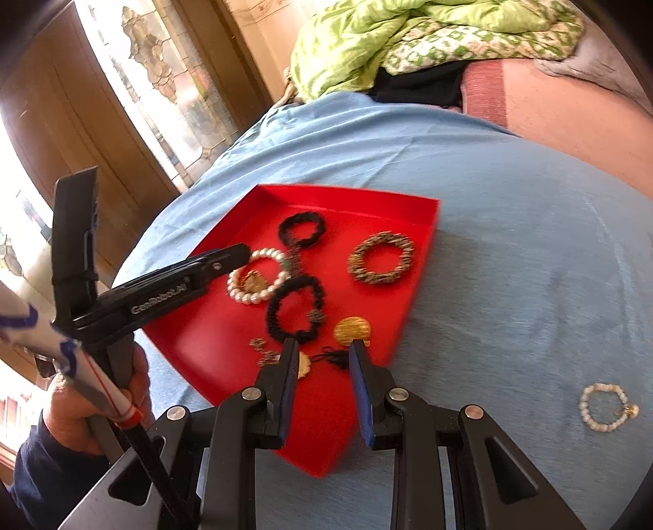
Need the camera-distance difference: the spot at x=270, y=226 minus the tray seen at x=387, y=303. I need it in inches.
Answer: Around 4.1 in deeper.
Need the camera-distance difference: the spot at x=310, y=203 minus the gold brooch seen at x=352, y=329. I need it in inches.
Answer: Around 4.3 in deeper.
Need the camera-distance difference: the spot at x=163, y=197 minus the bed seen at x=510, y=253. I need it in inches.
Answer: Around 22.9 in deeper.
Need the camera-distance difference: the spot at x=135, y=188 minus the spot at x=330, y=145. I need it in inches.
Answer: Around 10.8 in deeper.
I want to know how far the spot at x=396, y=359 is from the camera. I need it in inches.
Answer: Around 6.7 in.
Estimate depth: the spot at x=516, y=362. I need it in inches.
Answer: 5.3 in or so.
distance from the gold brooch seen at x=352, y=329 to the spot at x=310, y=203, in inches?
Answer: Estimated: 6.9 in.
